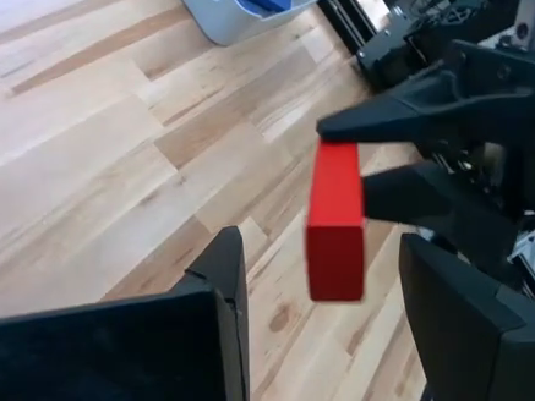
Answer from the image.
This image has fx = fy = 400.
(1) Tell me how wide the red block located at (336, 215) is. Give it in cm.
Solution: 1.8
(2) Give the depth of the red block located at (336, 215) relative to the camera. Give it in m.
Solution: 0.133
